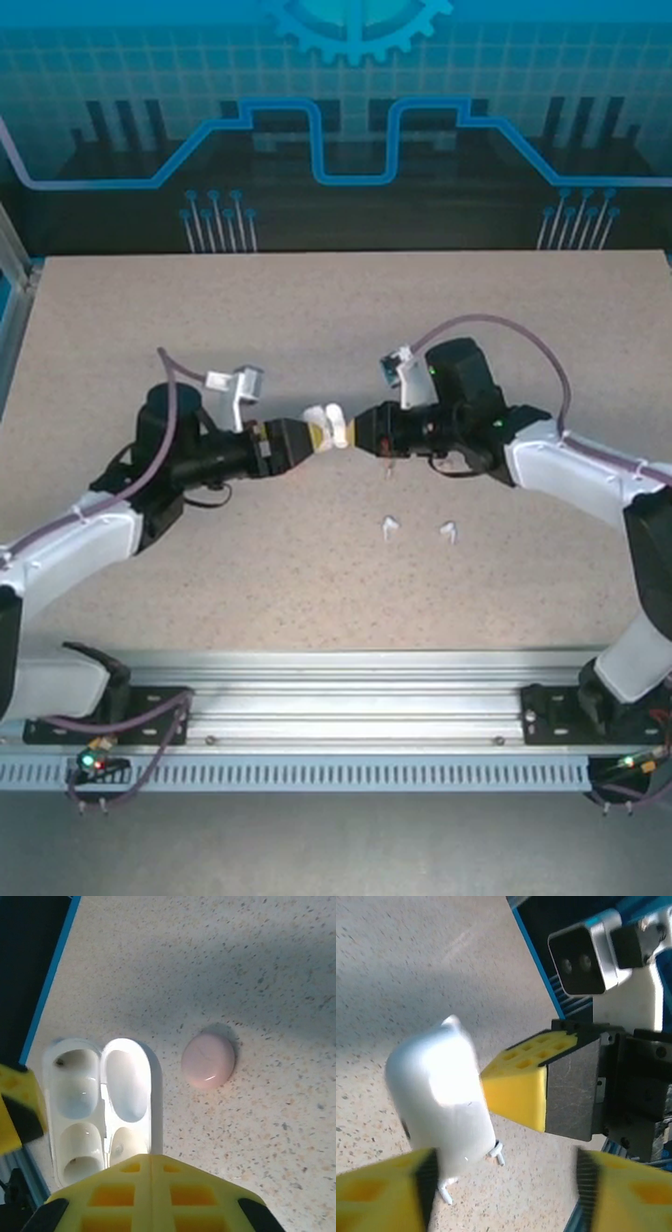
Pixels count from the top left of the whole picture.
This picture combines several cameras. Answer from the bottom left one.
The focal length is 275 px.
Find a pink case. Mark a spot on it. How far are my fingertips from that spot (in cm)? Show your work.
Where the fingertips would meet: pixel (151, 1168), depth ≈ 9.3 cm
Pink case: pixel (208, 1060), depth ≈ 22.3 cm
Forward = object depth − fingertip depth = 22.3 − 9.3 = 13.0 cm
Right of the fingertips ≈ 4.8 cm
Down from the fingertips ≈ -3.9 cm
Straight-line distance = √(forward² + right² + down²) = √(13.0² + 4.8² + (-3.9)²) = 14.4 cm
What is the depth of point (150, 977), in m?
0.332
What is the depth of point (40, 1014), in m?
0.608
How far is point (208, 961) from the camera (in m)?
0.269
